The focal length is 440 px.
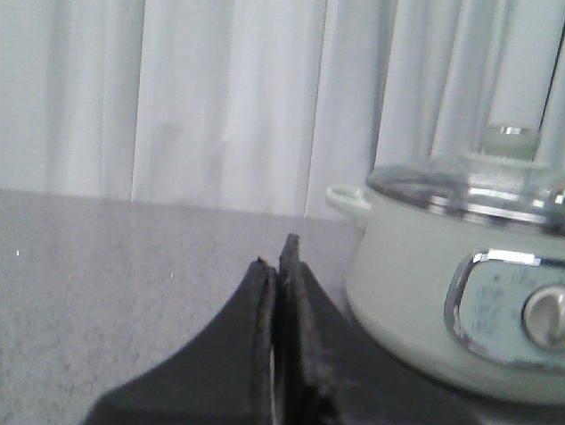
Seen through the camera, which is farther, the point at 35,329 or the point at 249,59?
the point at 249,59

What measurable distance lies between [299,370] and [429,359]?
0.933 feet

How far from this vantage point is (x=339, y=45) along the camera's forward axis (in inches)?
28.48

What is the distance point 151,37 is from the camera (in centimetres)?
71.3

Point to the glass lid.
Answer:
(479, 181)

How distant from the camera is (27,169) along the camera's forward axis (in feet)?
2.542

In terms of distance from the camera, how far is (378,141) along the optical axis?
2.554 ft

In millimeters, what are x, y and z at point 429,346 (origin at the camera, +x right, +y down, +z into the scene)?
(108, 98, 327)

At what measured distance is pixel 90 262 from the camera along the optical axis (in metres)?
0.512

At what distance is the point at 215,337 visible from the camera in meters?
0.081

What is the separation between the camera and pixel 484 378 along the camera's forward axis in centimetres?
31.3

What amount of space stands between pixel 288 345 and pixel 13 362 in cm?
30.4

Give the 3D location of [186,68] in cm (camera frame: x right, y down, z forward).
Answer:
(-16.2, -24.4, 73.4)

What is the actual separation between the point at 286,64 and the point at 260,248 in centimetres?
32.8

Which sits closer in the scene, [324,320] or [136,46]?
[324,320]

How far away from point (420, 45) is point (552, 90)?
248mm

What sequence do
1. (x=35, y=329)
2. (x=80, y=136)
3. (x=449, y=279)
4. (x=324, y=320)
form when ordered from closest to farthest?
(x=324, y=320) < (x=449, y=279) < (x=35, y=329) < (x=80, y=136)

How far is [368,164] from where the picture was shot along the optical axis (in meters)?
0.790
